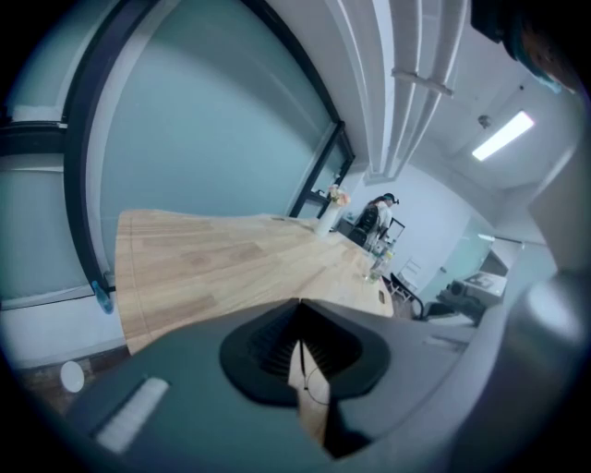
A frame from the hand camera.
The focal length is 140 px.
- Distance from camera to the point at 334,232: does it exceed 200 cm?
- No.
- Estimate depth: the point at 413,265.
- 258.6 cm.
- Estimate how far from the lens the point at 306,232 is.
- 82.1 cm.
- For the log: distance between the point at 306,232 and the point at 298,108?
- 90.8 cm.
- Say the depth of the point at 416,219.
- 251.1 cm.
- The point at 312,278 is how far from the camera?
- 43.9 cm.
